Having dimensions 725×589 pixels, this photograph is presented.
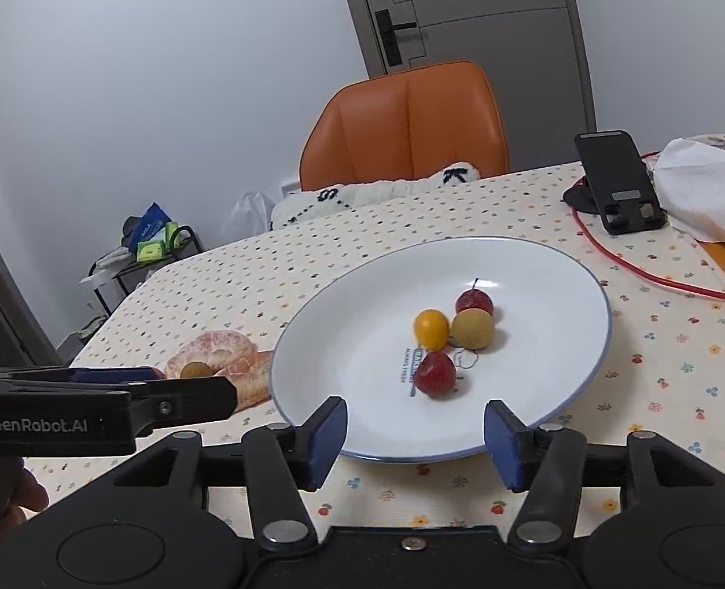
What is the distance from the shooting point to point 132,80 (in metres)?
1.616

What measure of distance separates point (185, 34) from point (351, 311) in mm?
1809

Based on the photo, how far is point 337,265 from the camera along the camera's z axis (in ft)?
1.475

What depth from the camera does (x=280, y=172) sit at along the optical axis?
5.934 ft

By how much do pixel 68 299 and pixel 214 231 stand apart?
1.265 m

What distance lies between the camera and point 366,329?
1.033 feet

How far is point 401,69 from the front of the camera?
1.529m

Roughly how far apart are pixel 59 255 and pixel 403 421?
105.82 inches

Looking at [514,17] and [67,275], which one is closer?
[514,17]

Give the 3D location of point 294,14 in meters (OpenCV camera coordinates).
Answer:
(-0.304, -1.112, 1.451)

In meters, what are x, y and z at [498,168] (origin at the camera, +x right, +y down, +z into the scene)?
(0.225, -0.215, 0.683)

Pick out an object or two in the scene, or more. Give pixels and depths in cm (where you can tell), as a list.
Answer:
- red cable [661, 280]
- white plate [551, 292]: 26.0 cm
- brown longan [473, 328]: 25.6 cm
- yellow kumquat [431, 328]: 26.8 cm

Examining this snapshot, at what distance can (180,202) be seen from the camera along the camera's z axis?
1.917 meters

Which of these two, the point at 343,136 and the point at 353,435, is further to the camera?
the point at 343,136

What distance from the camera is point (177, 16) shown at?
1461 millimetres

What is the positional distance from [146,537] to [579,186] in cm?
49.9

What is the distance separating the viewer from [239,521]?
21.1cm

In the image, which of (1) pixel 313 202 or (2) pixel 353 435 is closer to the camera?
(2) pixel 353 435
